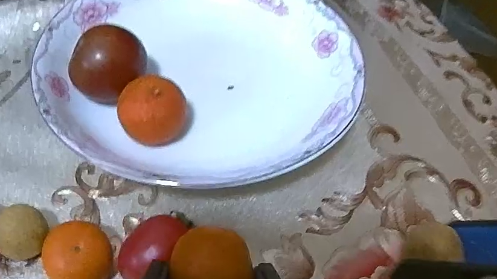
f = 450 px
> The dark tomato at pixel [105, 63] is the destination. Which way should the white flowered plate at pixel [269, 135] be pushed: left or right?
left
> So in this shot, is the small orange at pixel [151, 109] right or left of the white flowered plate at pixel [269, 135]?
left
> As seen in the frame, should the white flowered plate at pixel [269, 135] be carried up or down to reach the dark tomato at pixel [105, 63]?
up
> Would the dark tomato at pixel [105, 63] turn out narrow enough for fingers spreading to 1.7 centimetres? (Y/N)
N
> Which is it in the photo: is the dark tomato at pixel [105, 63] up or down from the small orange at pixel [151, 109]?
up
